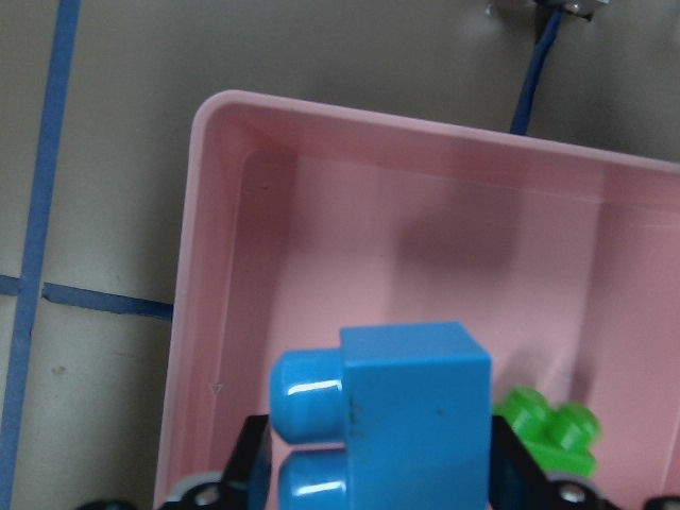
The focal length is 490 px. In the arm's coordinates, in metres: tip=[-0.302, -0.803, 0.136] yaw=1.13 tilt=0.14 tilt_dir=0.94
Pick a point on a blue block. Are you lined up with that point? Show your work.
Blue block: pixel (402, 393)
Spot straight below the gripper: (380, 433)
Gap right in the picture ~ 0.002 m
Gap up in the picture ~ 0.021 m
Picture right, in the arm's axes = (cos(yaw), sin(yaw)) = (cos(1.13), sin(1.13)) = (0.427, 0.904)
Picture up, in the arm's axes = (-sin(yaw), cos(yaw)) = (-0.904, 0.427)
Move = gap right * picture right + gap up * picture up = 0.002 * (0.427, 0.904) + 0.021 * (-0.904, 0.427) = (-0.018, 0.011) m
Target = tip + move = (-0.302, -0.803) + (-0.018, 0.011) = (-0.320, -0.792) m
Length of the move = sqrt((-0.018)**2 + 0.011**2) = 0.021 m
Lined up (within 0.02 m)? 0.021 >= 0.02, so no
